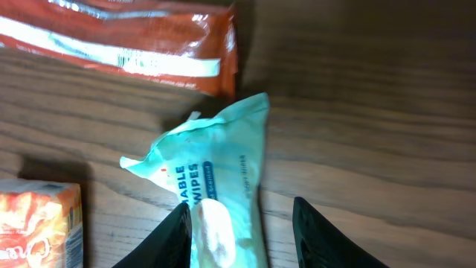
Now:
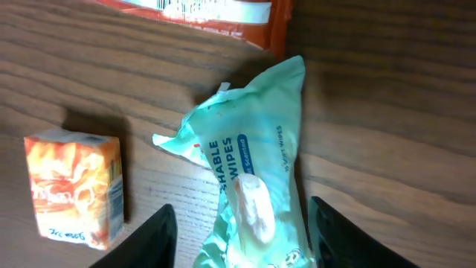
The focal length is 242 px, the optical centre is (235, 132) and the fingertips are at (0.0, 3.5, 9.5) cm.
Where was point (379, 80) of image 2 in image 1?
[319, 121]
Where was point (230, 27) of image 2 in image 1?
[185, 79]
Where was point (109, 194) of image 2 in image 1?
[67, 244]
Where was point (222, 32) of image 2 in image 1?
[178, 83]
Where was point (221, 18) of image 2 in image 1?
[176, 73]
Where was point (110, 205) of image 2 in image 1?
[67, 256]
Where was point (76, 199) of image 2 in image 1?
[29, 253]
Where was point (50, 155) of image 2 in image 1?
[1, 207]
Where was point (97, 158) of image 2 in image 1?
[55, 206]
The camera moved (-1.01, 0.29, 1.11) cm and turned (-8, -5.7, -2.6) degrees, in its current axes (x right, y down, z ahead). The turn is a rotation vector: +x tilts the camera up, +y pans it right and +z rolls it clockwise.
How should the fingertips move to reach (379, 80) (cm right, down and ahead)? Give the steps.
Same point in image 1: (319, 121)
Lens distortion: small
Corrected for the turn = (319, 121) rotated by (8, 5.7, 2.6) degrees = (350, 90)
Parallax in x = 350 − 379 = -29 px
Pixels from centre = 350 − 235 = 115 px
Depth = (focal length × move right − pixels from centre × move ahead) ÷ parallax = (242 × (-1.01) − 115 × 1.11) ÷ (-29) = (-244.42 − 127.65) ÷ (-29) = -372.07 ÷ (-29) = 12.8 cm
Right of the camera = (x − centre x) × depth ÷ focal length = (379 − 235) × 12.8 ÷ 242 = 7.6 cm
Down from the camera = (y − centre y) × depth ÷ focal length = (80 − 132) × 12.8 ÷ 242 = -2.8 cm
Offset = (right, down, depth) − fingertips = (7.6, -2.8, 12.8) − (0.0, 3.5, 9.5) = (7.6, -6.3, 3.3) cm
Would the fingertips close on that exact spot? no
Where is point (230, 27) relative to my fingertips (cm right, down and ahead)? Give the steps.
Same point in image 1: (185, 79)
Lens distortion: small
Corrected for the turn = (185, 79) rotated by (8, 5.7, 2.6) degrees = (211, 42)
Parallax in x = 211 − 230 = -19 px
Pixels from centre = 211 − 235 = -24 px
Depth = (focal length × move right − pixels from centre × move ahead) ÷ parallax = (242 × (-1.01) − (-24) × 1.11) ÷ (-19) = (-244.42 − (-26.64)) ÷ (-19) = -217.78 ÷ (-19) = 11.5 cm
Right of the camera = (x − centre x) × depth ÷ focal length = (230 − 235) × 11.5 ÷ 242 = -0.2 cm
Down from the camera = (y − centre y) × depth ÷ focal length = (27 − 132) × 11.5 ÷ 242 = -5.0 cm
Offset = (right, down, depth) − fingertips = (-0.2, -5.0, 11.5) − (0.0, 3.5, 9.5) = (-0.2, -8.5, 2.0) cm
Would the fingertips close on that exact spot? no
